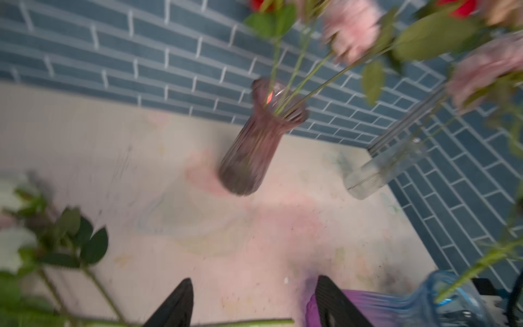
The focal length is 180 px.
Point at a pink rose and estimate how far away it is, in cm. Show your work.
Position in the image: (351, 17)
Edge pixels: (324, 32), (379, 32)
Size in pixels = 379 − 324 = 55 px
Physical size ≈ 7.0 cm
Distance = focal length × physical size ÷ size in pixels = 180 × 7.0 ÷ 55 = 22.9 cm
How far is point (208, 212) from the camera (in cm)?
37.1
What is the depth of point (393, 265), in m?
0.493
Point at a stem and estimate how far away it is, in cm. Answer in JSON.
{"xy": [84, 268], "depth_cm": 26.0}
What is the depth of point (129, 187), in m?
0.339
